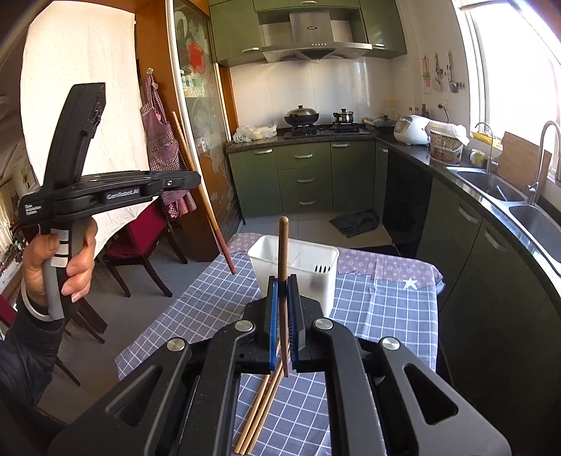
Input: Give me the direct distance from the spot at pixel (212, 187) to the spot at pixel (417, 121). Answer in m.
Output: 1.55 m
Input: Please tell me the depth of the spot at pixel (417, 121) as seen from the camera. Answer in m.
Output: 1.11 m
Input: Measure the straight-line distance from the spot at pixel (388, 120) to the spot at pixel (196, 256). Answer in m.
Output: 2.11 m
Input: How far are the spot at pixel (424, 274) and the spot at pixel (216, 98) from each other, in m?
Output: 1.93 m
